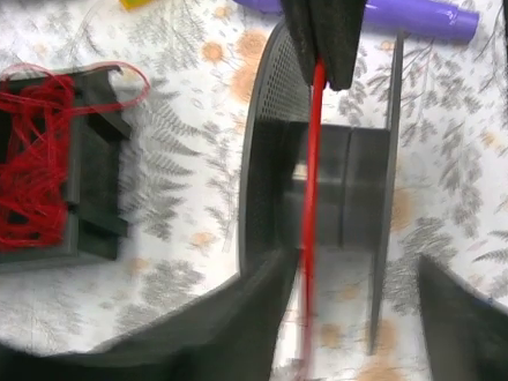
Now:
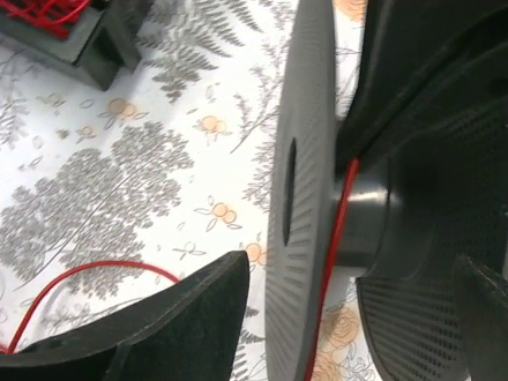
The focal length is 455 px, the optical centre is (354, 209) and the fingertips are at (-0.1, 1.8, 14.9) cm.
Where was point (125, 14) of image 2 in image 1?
[102, 200]
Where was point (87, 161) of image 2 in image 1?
[130, 315]
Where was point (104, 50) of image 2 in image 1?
[98, 233]
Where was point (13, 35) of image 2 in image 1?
[37, 257]
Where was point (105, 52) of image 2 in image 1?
[100, 234]
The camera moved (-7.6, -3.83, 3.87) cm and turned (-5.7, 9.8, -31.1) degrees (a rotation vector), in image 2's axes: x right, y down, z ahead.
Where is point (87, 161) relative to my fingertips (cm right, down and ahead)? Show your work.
Match in image 1: (130, 315)
Lens distortion: small
Without the rotation = (130, 315) rotated by (5.7, -9.8, 31.1) degrees = (14, 113)
Disparity in x = 14 - 87 = -73 px
Pixels from centre = 14 - 354 = -340 px
Depth = (focal length * move right - pixels from centre * move ahead) / disparity = (455 * (-7.6) - (-340) * 3.87) / (-73) = (-3458 - (-1315.8)) / (-73) = -2142.2 / (-73) = 29.3 cm
Right of the camera: about -17.5 cm
Down from the camera: about -3.2 cm
From the fingertips = (right, down, depth) - fingertips = (-17.5, -3.2, 29.3) - (-0.1, 1.8, 14.9) = (-17.4, -5.0, 14.4) cm
Between the fingers? no
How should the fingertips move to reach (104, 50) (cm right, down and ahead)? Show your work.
Match in image 1: (98, 233)
Lens distortion: small
Without the rotation = (98, 233) rotated by (5.7, -9.8, 31.1) degrees = (24, 13)
Disparity in x = 24 - 104 = -80 px
Pixels from centre = 24 - 354 = -330 px
Depth = (focal length * move right - pixels from centre * move ahead) / disparity = (455 * (-7.6) - (-330) * 3.87) / (-80) = (-3458 - (-1277.1)) / (-80) = -2180.9 / (-80) = 27.3 cm
Right of the camera: about -15.3 cm
Down from the camera: about -9.7 cm
From the fingertips = (right, down, depth) - fingertips = (-15.3, -9.7, 27.3) - (-0.1, 1.8, 14.9) = (-15.2, -11.5, 12.4) cm
Between the fingers? no
